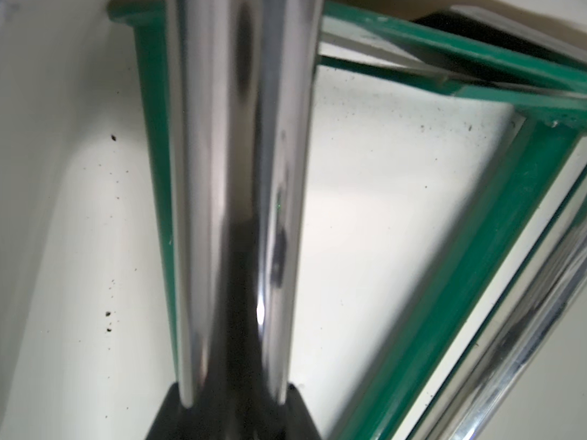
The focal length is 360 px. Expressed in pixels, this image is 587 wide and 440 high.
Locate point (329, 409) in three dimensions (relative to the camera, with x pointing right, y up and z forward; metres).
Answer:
(0.018, -0.103, 0.223)

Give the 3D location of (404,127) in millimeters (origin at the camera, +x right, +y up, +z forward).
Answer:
(47, 39, 172)

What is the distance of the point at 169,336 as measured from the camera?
164mm

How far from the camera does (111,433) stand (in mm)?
172

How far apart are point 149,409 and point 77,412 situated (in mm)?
34

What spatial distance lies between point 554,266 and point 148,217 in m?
0.17

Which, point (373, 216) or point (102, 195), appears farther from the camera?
point (373, 216)

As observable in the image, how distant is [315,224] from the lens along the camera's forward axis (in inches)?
6.76

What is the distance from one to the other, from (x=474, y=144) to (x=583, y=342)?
0.10 metres

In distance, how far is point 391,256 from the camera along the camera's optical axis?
197 millimetres

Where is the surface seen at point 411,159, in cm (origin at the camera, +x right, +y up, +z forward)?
(5.2, 2.7, 18.0)

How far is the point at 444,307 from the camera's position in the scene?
0.652 ft

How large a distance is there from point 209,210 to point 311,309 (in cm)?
13.9

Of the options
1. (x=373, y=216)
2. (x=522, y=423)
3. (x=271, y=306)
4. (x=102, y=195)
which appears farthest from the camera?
(x=522, y=423)

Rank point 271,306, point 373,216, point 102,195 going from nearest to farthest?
point 271,306
point 102,195
point 373,216

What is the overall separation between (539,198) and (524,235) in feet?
0.06

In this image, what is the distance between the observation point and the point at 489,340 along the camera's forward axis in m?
0.18

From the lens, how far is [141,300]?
5.98 inches

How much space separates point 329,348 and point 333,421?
5.2 cm

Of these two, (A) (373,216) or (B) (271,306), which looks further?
(A) (373,216)

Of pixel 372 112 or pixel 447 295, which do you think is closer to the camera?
pixel 372 112

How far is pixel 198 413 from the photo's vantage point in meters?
0.07

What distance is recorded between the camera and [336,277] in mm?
188
